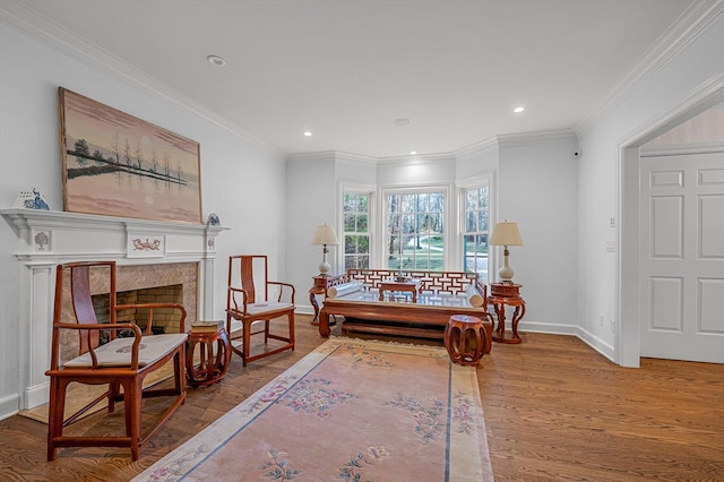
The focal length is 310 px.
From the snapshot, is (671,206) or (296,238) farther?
(296,238)

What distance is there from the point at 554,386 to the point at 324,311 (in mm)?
2384

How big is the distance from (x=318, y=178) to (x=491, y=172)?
267 cm

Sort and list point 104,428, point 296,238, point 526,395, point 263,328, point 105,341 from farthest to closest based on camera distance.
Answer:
point 296,238, point 263,328, point 105,341, point 526,395, point 104,428

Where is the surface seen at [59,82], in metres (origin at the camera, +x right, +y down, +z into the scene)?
(-2.24, -1.18, 2.27)

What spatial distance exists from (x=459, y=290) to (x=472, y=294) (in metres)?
0.69

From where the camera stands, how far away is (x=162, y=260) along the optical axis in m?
2.99

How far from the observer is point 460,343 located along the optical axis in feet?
9.53

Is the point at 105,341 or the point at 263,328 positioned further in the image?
the point at 263,328

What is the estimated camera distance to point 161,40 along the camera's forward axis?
7.64 ft

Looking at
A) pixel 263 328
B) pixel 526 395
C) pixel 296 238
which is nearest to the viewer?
pixel 526 395

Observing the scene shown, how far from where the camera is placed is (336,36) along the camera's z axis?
2.26 metres

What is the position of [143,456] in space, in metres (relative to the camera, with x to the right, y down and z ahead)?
(-1.17, 1.15, 1.63)

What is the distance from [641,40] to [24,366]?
4.92 meters

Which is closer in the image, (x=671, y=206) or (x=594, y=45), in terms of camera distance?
(x=594, y=45)

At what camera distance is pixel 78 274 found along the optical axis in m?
1.90

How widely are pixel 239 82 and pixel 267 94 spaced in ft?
1.00

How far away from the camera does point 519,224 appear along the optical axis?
4172 mm

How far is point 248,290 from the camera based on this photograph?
3.49 meters

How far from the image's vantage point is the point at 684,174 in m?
3.05

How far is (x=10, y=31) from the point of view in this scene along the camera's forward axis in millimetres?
2018

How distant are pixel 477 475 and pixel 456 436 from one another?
308mm

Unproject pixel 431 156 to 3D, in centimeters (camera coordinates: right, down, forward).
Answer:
(115, -140, 508)
